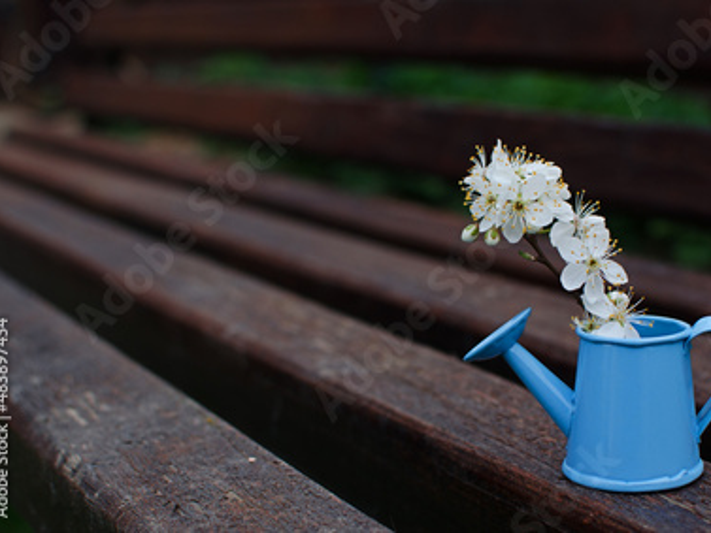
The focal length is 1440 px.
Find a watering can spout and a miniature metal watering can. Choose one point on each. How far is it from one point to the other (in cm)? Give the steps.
Watering can spout: pixel (529, 370), depth: about 49.0 cm
Miniature metal watering can: pixel (627, 400), depth: about 47.2 cm
Offset in the image plane: about 3.2 cm
Depth offset = 49.0 - 47.2 = 1.8 cm
Straight-line distance = sqrt(offset in the image plane^2 + depth offset^2) = sqrt(3.2^2 + 1.8^2) = 3.7 cm
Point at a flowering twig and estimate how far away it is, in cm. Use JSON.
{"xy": [568, 228], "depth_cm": 47.5}
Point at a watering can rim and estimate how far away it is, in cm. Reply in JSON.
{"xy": [642, 339], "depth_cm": 46.8}
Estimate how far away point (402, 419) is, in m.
0.534
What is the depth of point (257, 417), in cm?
65.0
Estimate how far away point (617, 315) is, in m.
0.478
